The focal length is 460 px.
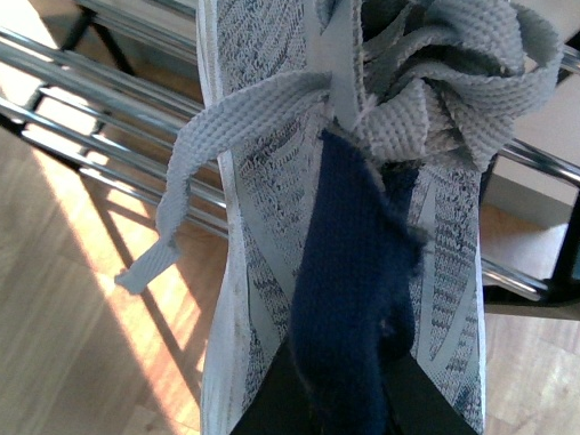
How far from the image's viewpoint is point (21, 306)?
26.57 inches

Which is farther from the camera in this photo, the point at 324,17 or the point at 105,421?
the point at 105,421

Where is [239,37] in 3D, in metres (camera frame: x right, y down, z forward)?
(-0.014, -0.051, 0.128)

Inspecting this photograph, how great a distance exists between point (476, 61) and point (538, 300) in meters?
0.17

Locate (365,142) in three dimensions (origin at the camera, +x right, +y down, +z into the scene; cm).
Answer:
(1.1, -1.1, 6.6)

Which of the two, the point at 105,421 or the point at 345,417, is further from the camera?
the point at 105,421

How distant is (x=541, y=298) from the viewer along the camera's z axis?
0.650 feet

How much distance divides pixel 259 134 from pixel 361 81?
0.02m

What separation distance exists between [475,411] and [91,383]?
0.67m

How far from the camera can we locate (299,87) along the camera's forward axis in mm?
76

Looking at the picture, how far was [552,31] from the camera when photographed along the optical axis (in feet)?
0.23

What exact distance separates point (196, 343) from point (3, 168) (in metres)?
0.41

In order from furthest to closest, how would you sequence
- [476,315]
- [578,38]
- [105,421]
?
[105,421], [578,38], [476,315]

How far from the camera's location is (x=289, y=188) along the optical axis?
0.11 m

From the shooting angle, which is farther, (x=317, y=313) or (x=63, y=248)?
(x=63, y=248)

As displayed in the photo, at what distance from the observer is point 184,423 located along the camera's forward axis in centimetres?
65.4

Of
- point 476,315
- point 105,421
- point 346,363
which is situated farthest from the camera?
point 105,421

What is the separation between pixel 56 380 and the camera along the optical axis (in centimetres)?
65.7

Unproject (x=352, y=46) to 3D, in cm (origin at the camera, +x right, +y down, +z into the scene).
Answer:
(0.9, -2.6, 6.7)

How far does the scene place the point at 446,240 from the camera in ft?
0.37

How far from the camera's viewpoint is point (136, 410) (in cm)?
65.4

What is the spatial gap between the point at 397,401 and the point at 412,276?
18 mm

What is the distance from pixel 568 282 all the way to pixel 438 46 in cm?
15.7
